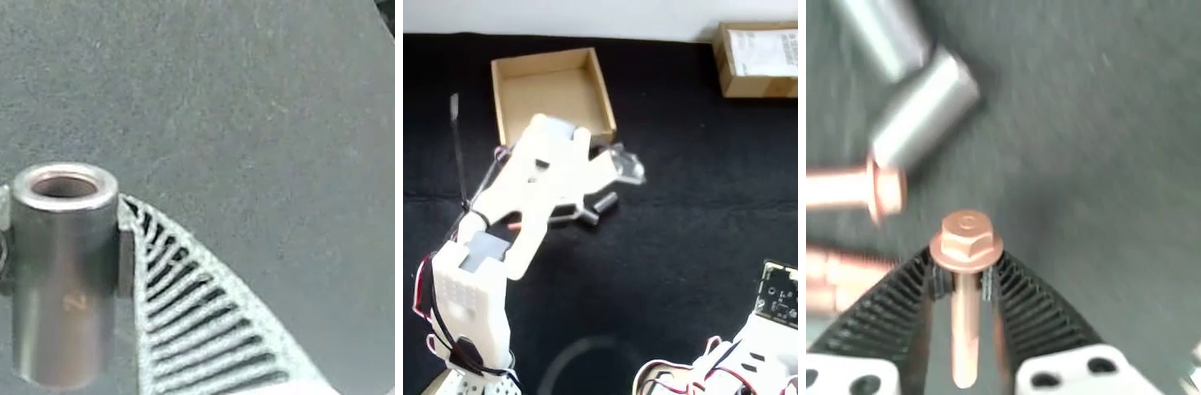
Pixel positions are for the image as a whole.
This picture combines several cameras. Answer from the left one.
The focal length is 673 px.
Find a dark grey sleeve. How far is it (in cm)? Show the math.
Pixel: (61, 271)
Endpoints: (61, 162), (61, 388)
Size in the image = 388 - 162 = 226 px
Actual size ~ 4.4 cm
Distance from the camera = focal length * actual size / size in the image = 673 * 4.4 / 226 = 13.1 cm
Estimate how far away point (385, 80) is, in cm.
47.7
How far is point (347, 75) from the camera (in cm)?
45.7
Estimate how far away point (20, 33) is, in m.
0.333
